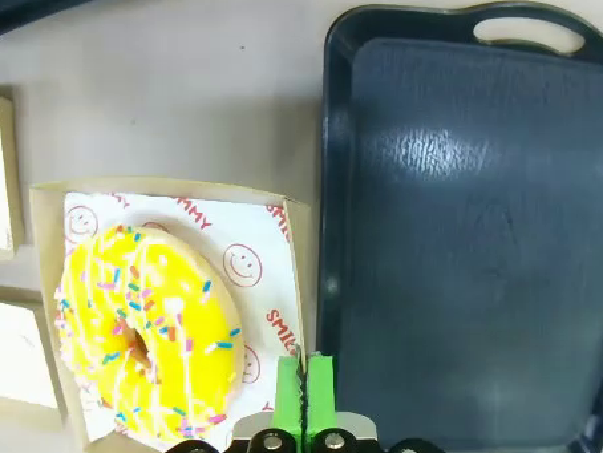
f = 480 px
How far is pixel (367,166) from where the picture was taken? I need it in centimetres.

Approximately 34.1 cm

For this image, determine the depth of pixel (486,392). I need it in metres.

Approximately 0.386 m

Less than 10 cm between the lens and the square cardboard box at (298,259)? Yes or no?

No

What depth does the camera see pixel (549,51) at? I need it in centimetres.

Approximately 30.4 cm

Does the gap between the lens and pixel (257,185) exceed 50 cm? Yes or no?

No

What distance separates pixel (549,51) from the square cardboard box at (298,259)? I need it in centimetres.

Approximately 27.4 cm

